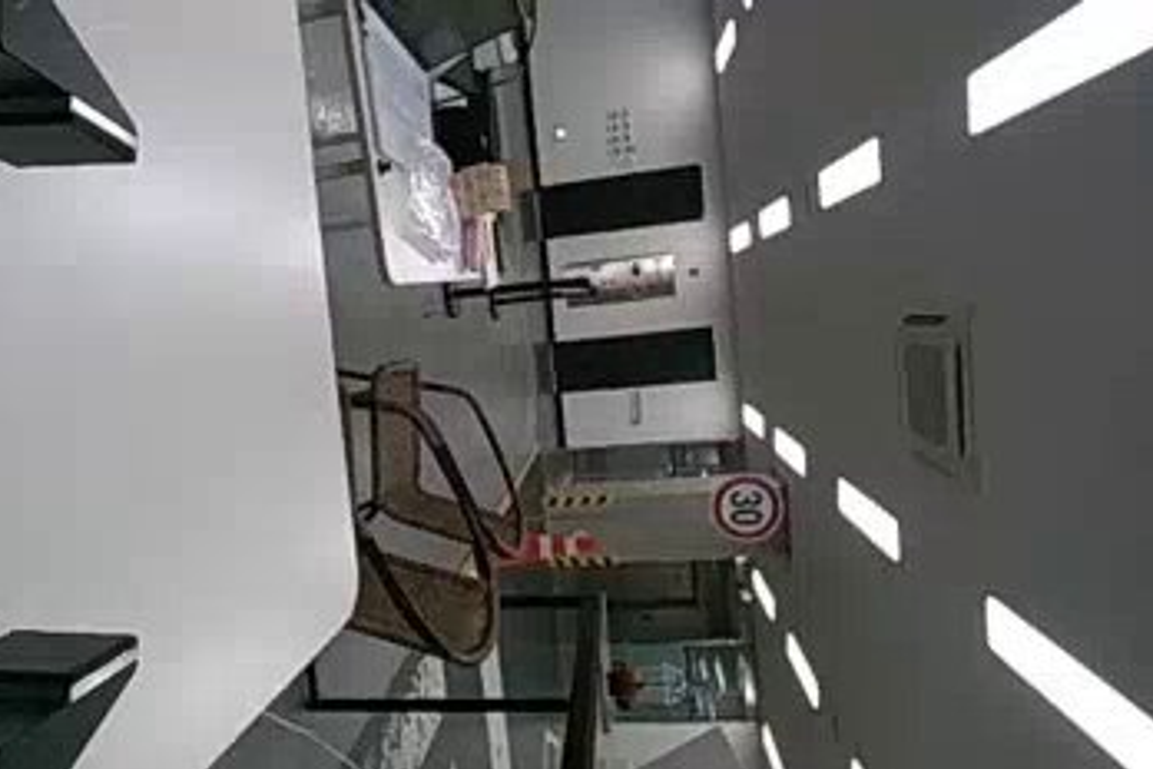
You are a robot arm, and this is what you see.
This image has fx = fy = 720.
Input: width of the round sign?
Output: Edge to edge, the round sign spans 47 cm.
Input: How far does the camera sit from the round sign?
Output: The depth of the round sign is 464 cm.
